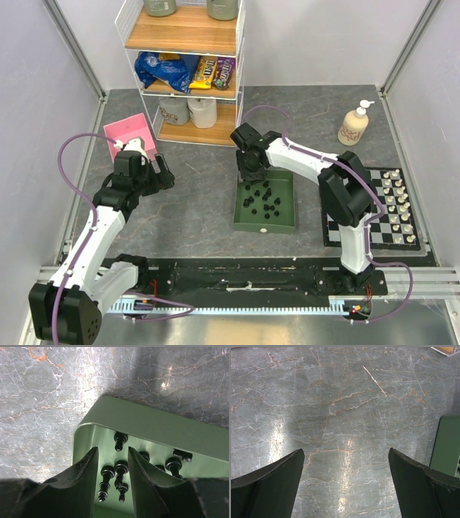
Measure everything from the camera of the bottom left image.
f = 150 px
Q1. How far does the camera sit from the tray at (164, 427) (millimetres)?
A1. 120

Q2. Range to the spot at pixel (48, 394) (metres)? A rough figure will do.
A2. 0.16

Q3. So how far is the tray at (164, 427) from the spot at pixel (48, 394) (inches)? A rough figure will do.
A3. 5

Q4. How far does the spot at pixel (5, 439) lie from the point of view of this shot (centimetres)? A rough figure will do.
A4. 21

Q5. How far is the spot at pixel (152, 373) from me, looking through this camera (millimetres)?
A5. 135

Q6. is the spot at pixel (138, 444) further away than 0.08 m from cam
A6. Yes

